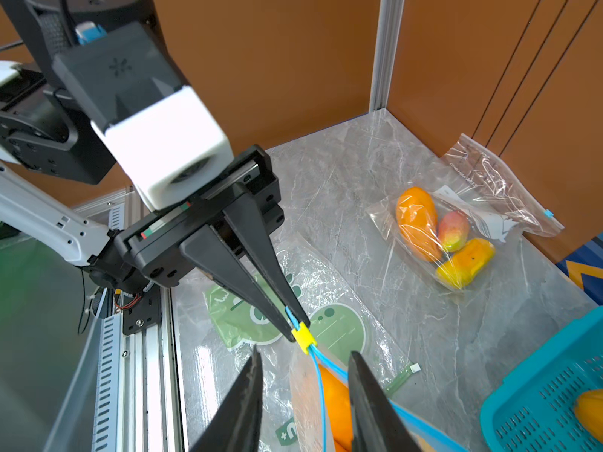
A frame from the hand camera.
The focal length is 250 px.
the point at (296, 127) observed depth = 79.0 centimeters.
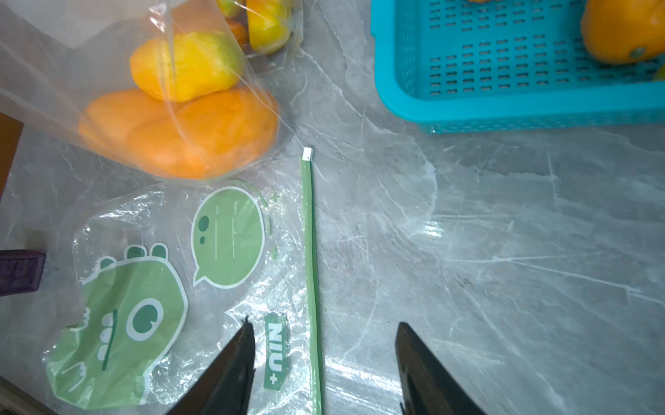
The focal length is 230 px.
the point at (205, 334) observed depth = 27.6 centimeters.
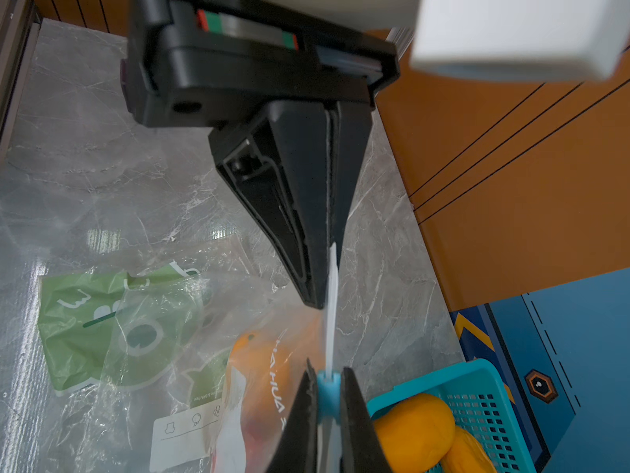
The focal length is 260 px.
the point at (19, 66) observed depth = 43.6 centimeters.
